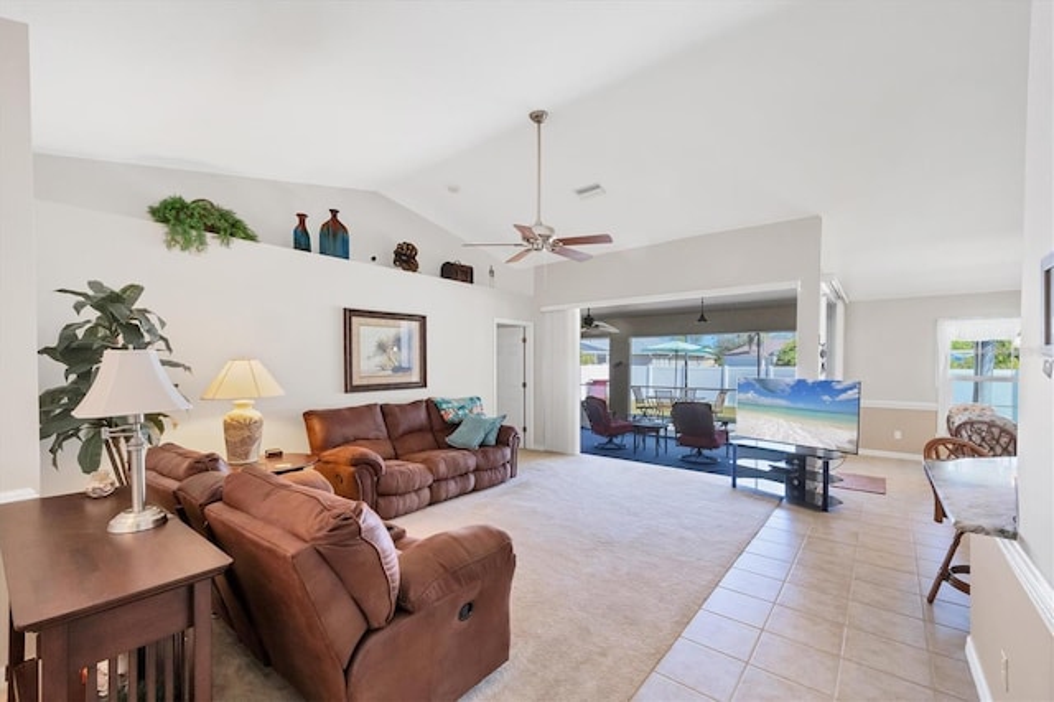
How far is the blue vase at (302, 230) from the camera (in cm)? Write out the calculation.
Endpoints: (302, 212), (302, 251)
Physical span ≈ 37.7 cm
Apparent span = 251 - 212 = 39 px
Focal length ≈ 450 px
Distance = focal length · physical span / apparent span = 450 · 37.7 / 39 = 435.0 cm
